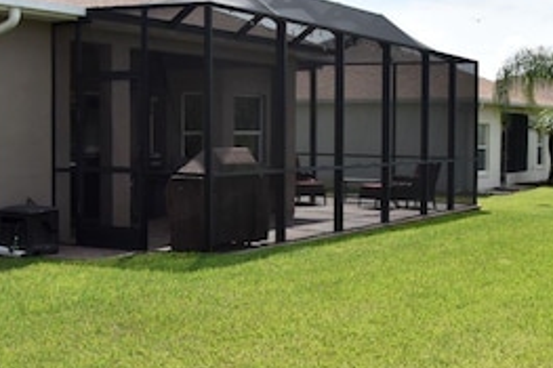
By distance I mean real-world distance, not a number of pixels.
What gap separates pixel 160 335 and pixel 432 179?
12.9 metres

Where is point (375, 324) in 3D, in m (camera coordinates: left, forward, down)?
(-0.74, 7.61, 1.07)

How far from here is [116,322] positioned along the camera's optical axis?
7.51 metres

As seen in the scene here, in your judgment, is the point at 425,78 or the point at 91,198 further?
the point at 425,78

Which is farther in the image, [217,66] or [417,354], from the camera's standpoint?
[217,66]

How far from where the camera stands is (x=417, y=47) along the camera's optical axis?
16938mm

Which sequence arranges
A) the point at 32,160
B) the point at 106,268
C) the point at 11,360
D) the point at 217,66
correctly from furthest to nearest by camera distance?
the point at 217,66, the point at 32,160, the point at 106,268, the point at 11,360

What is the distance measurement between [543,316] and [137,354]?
11.4 ft

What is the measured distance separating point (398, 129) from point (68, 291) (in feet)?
64.2

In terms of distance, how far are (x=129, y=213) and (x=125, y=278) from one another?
15.1 feet

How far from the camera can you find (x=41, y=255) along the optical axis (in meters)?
11.5

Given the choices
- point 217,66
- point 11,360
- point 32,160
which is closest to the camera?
point 11,360

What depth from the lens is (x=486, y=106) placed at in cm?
2879

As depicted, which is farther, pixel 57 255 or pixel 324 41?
pixel 324 41

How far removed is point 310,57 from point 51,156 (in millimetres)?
7318

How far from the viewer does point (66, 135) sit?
508 inches

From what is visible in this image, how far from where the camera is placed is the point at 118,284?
30.6 ft

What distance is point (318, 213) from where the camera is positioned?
18828 mm

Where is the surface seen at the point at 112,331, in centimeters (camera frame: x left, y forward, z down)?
(120, 720, 107)

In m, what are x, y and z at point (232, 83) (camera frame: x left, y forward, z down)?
(0.78, 17.50, -1.77)

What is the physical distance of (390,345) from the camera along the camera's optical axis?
688 cm

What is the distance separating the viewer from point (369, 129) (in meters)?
27.8

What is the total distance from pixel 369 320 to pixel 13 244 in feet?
17.4
